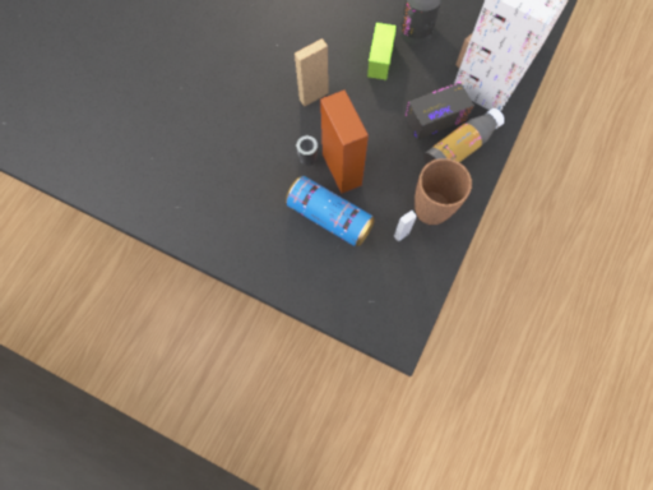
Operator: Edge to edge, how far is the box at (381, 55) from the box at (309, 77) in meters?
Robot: 0.075
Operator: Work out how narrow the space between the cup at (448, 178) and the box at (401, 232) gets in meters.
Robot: 0.020
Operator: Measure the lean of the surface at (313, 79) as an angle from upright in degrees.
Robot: 0
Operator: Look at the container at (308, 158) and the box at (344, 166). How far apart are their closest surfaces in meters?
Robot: 0.008
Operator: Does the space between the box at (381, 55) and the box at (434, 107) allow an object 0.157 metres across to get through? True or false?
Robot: false
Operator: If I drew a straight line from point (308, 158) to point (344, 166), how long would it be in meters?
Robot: 0.102
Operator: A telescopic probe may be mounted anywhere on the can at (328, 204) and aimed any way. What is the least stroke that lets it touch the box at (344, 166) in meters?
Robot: 0.017
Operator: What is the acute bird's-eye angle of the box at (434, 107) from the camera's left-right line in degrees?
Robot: 23
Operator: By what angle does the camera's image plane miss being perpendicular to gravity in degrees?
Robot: 17
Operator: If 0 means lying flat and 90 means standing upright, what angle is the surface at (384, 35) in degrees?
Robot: 0
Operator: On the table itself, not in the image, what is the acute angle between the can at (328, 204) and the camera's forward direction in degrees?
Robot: 55
